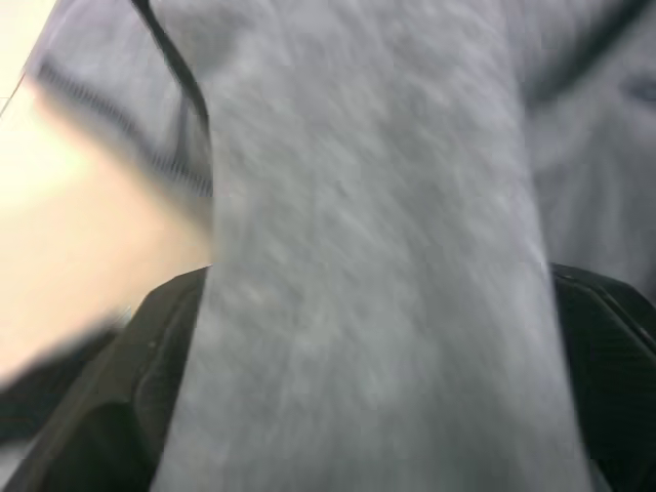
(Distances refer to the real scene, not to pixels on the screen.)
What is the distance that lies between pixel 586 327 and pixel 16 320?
155 millimetres

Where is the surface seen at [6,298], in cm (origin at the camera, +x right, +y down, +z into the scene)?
(-10.5, 1.7, 13.0)

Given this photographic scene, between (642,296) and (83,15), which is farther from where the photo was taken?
(83,15)

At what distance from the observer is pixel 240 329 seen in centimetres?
6.3

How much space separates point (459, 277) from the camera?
0.205 feet

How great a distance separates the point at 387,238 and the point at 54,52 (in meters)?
0.171

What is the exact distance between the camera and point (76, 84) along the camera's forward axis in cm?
15.3

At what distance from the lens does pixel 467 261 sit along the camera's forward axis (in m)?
0.063

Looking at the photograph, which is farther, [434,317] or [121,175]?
[121,175]

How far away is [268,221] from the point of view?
6.7 cm

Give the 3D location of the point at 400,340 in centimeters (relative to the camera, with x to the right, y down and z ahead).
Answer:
(1.1, 1.4, 6.1)

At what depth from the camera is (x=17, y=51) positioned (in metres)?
0.165

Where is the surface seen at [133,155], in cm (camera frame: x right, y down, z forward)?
(-6.8, -3.2, 13.9)

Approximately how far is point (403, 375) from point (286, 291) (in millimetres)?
22

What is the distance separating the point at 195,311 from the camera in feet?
0.212

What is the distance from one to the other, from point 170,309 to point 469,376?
4.8 centimetres

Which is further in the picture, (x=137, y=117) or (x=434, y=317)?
(x=137, y=117)

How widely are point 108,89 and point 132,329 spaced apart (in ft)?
0.400

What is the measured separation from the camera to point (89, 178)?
0.141 metres

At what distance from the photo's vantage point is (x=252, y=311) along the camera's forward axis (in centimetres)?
6.3
